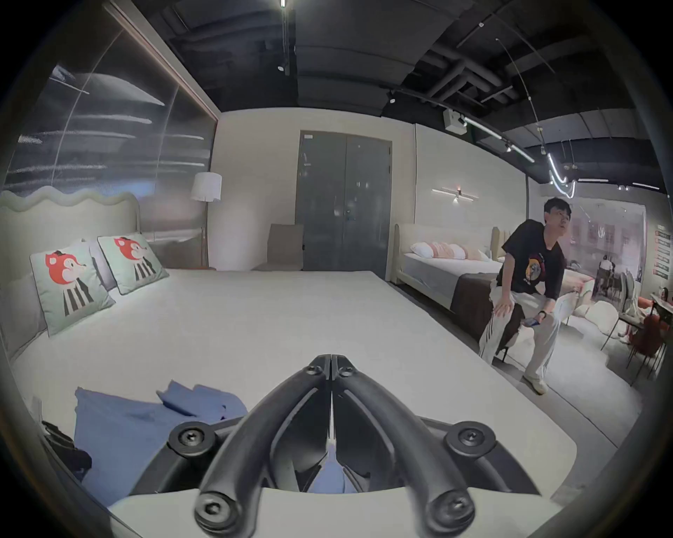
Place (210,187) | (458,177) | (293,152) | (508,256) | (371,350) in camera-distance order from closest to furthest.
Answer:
1. (371,350)
2. (508,256)
3. (210,187)
4. (293,152)
5. (458,177)

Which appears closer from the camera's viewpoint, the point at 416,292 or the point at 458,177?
the point at 416,292

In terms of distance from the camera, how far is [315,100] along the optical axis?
2260 mm

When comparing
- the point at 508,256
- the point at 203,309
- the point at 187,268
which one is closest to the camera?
the point at 203,309

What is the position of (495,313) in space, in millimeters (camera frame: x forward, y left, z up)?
(906, -926, -254)

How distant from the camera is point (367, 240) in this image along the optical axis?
300.9 centimetres

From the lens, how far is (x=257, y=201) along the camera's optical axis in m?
2.63

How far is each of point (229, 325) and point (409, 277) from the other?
2.44 m

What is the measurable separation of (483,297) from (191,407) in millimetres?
1754

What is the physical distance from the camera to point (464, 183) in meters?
2.99

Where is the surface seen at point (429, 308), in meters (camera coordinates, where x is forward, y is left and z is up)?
(2.014, -1.020, -0.424)

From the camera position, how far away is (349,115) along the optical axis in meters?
2.52

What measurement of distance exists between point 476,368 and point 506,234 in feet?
14.57

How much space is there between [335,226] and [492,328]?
2408mm

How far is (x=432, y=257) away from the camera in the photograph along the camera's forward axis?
98.76 inches

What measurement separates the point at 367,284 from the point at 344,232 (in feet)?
6.29

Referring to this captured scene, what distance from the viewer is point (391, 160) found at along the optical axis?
2.77 m

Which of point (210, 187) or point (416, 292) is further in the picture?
point (416, 292)

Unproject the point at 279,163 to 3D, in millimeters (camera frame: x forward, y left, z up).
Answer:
(2559, 829, 1558)

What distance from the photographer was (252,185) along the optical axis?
2.57 metres

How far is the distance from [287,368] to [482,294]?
1.54 meters

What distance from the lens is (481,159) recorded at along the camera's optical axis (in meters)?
2.93
